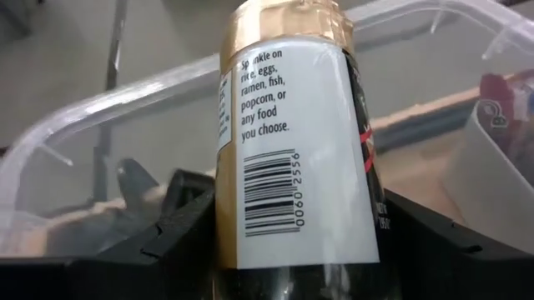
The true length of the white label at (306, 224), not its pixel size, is 7 centimetres.
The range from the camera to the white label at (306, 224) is 7 centimetres.
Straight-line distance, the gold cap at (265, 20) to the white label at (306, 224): 7 centimetres.
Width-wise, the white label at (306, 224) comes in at 4 centimetres.
